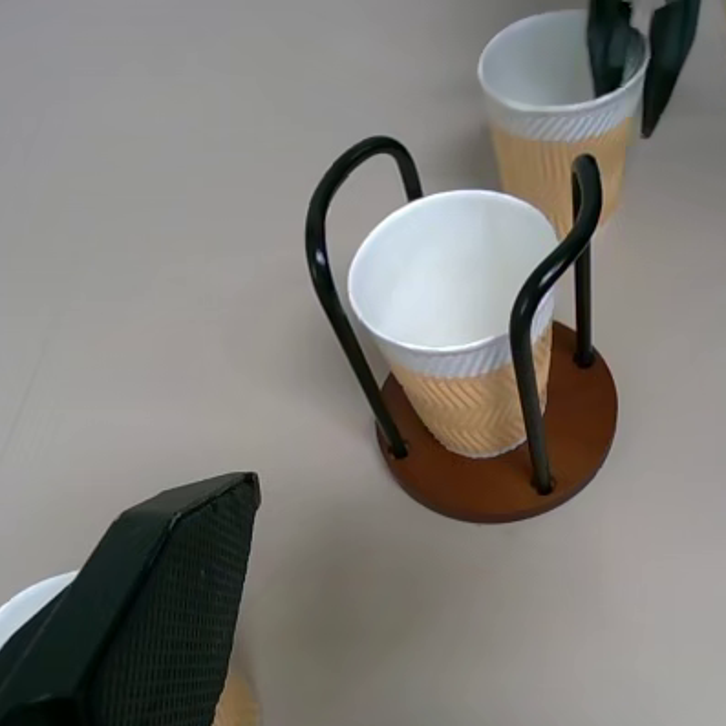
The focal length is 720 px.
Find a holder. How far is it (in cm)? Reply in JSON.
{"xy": [512, 485], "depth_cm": 29.4}
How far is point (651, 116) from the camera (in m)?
0.314
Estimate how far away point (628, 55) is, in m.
0.300
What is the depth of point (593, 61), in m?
0.306
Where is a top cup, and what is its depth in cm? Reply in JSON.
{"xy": [549, 117], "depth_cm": 28.5}
